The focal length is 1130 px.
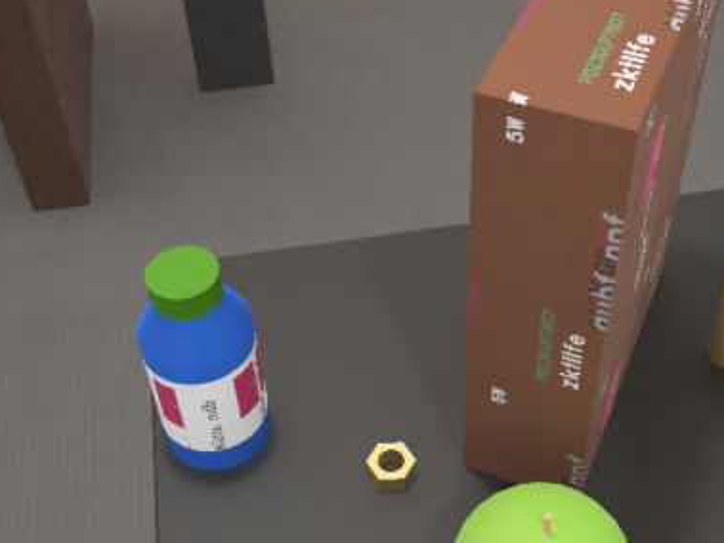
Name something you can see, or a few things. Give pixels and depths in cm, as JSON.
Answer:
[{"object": "nut", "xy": [390, 456], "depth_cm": 52.0}]

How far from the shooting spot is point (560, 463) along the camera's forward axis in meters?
0.486

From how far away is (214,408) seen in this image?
493 millimetres

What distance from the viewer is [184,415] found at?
49.8 centimetres

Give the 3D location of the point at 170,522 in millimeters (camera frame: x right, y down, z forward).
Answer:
(-85, 112, 507)

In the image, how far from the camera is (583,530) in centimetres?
41.9

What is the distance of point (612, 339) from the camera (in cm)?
44.8

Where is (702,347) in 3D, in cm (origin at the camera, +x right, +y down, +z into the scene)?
(17.1, 3.8, 56.1)

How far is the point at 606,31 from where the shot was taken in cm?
38.5

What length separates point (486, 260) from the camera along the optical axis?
41.8 cm

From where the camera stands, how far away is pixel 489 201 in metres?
0.396
